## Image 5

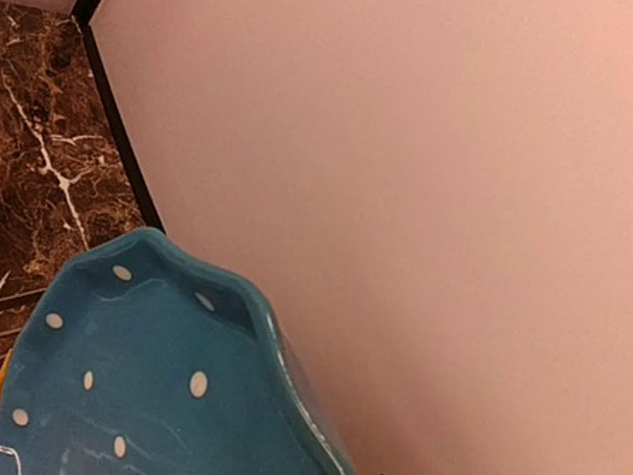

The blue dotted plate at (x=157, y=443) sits 12.7 centimetres from the camera.
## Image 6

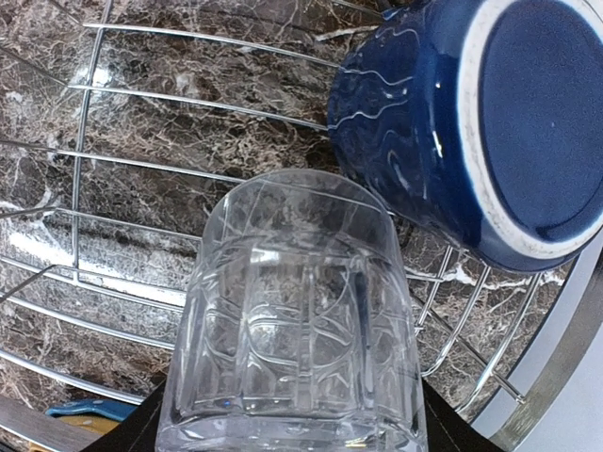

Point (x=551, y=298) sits 21.3 centimetres from the camera.
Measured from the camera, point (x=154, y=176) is 15.9 centimetres away.
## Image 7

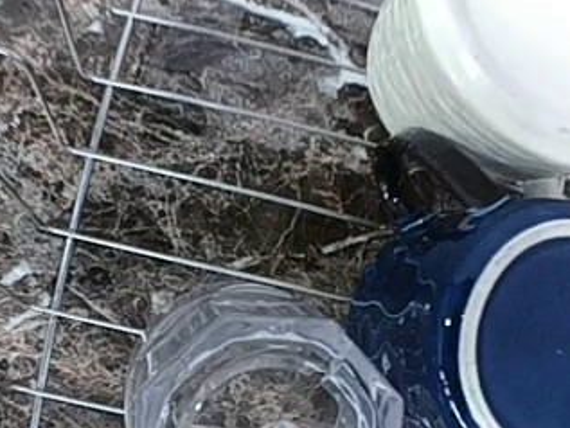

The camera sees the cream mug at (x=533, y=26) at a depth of 16.2 centimetres.
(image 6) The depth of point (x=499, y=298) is 20.5 centimetres.
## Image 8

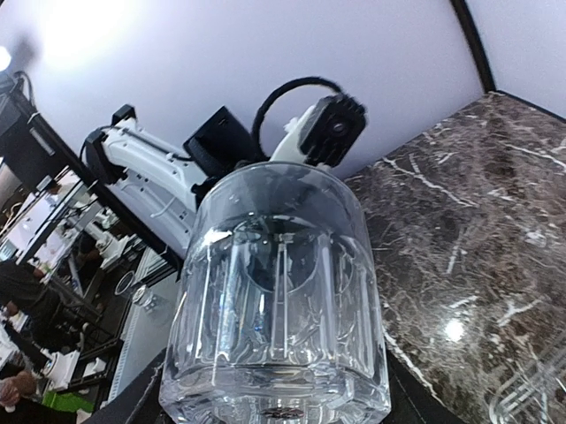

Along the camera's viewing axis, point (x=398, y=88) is 63.0 centimetres out.
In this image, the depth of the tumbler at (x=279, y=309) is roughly 7.8 centimetres.
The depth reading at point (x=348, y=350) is 7.4 centimetres.
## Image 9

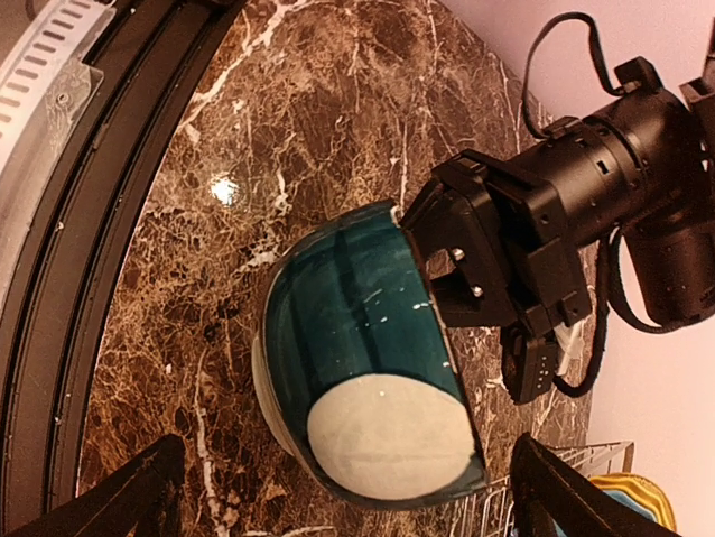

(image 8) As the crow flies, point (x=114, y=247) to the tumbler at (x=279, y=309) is 143.5 centimetres.
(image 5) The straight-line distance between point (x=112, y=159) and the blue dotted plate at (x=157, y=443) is 47.9 centimetres.
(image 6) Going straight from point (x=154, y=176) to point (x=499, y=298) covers 24.7 centimetres.
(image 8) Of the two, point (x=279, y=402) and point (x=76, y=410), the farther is point (x=76, y=410).
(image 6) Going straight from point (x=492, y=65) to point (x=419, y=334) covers 19.6 centimetres.
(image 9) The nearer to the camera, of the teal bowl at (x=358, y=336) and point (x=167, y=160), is the teal bowl at (x=358, y=336).
